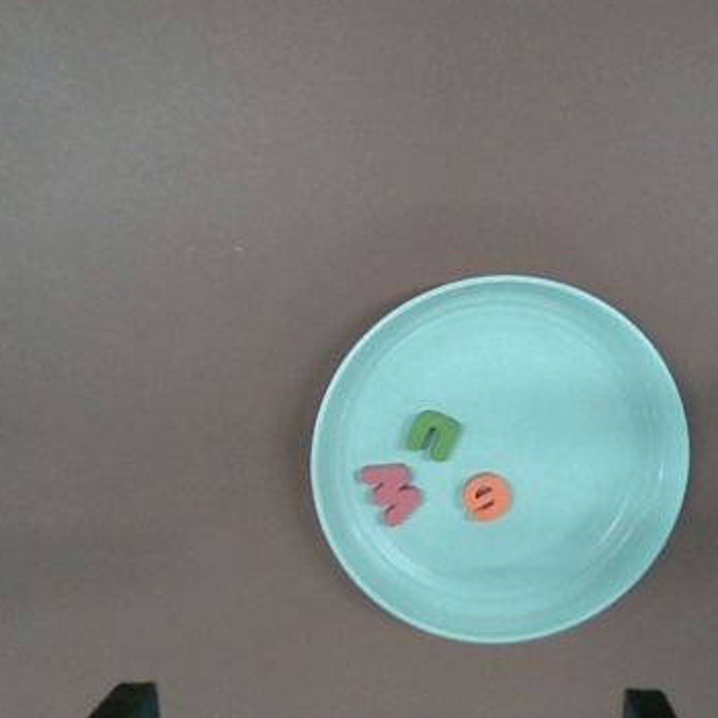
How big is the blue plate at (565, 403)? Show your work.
Real size ≈ 19.7 cm
Edges: (312, 459), (688, 459)
Size in the image = 688 - 312 = 376 px
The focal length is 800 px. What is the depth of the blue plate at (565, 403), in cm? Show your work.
Distance = focal length · real size / size in the image = 800 · 19.7 / 376 = 41.9 cm
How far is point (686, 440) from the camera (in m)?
0.418
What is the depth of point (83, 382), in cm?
41.8
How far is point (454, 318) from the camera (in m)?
0.413
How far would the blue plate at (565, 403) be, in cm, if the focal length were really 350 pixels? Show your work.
Distance = focal length · real size / size in the image = 350 · 19.7 / 376 = 18.3 cm
